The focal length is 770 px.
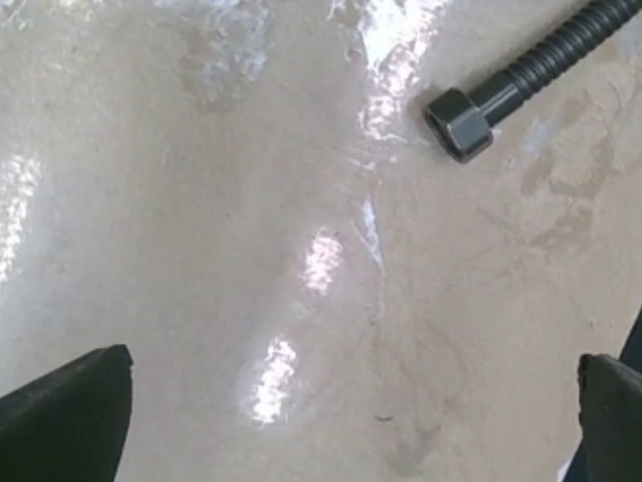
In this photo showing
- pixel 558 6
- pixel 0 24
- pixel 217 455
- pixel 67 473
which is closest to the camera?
pixel 67 473

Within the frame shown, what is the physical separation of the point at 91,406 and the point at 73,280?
0.437ft

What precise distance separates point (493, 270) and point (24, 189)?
0.531 ft

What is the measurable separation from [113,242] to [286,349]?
70 millimetres

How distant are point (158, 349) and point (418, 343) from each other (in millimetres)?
93

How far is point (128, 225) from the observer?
25.6cm

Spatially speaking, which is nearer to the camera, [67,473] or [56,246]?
[67,473]

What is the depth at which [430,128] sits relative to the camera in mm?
264

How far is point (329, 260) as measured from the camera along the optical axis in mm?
271

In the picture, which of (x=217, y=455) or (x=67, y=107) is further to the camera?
(x=217, y=455)

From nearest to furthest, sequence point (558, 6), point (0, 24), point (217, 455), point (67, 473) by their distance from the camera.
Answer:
point (67, 473)
point (0, 24)
point (558, 6)
point (217, 455)

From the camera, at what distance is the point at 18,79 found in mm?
239

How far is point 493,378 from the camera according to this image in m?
0.29

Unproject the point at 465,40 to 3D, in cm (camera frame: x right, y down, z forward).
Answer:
(5.0, -6.8, 25.8)

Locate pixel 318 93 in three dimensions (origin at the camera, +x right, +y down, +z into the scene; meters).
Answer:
(0.000, -0.049, 0.255)

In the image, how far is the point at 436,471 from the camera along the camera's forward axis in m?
0.30

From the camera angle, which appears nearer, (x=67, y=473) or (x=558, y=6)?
(x=67, y=473)

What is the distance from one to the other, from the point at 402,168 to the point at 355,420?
9.7 cm

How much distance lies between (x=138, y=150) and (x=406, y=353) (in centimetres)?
11.9

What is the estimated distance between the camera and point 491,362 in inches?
11.50

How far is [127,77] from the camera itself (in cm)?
24.4

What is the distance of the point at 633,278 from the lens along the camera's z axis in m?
0.29

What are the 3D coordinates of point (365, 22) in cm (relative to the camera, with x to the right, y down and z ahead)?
(1.5, -7.2, 25.1)
